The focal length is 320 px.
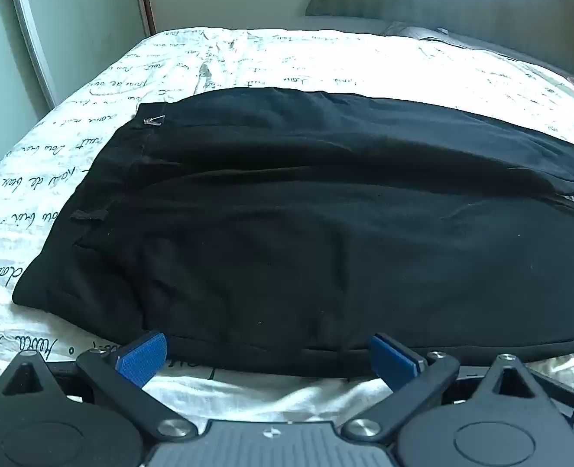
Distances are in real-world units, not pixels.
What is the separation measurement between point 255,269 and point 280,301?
0.028 m

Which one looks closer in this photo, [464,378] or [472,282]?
[464,378]

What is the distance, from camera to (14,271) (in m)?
0.207

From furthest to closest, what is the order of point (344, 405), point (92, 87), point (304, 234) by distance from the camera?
point (92, 87) → point (304, 234) → point (344, 405)

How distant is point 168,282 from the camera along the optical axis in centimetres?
19.5

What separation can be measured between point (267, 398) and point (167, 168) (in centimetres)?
21.3

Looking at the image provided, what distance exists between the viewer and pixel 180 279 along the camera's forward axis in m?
0.197

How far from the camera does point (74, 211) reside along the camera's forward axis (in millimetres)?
249

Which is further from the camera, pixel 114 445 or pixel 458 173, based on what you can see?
pixel 458 173

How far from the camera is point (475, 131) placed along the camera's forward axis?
1.114ft

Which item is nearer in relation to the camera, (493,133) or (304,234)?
(304,234)

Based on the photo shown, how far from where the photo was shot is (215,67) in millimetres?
499

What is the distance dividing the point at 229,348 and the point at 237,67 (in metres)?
0.481

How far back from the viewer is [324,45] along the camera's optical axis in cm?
58.5

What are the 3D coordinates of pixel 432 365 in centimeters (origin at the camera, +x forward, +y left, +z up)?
(8.7, -4.6, -4.0)

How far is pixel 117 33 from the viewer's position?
39.63 inches

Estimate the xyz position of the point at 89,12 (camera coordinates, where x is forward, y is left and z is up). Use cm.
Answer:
(79.6, 68.9, 81.9)

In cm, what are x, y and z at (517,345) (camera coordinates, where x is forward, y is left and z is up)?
(15.4, -14.5, -6.5)

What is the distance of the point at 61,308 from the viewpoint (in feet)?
0.587

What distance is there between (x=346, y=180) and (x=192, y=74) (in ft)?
1.220

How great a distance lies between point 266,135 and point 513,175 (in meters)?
0.245

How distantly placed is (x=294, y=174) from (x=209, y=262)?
10.8cm

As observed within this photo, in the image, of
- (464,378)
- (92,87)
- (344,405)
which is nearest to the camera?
(464,378)
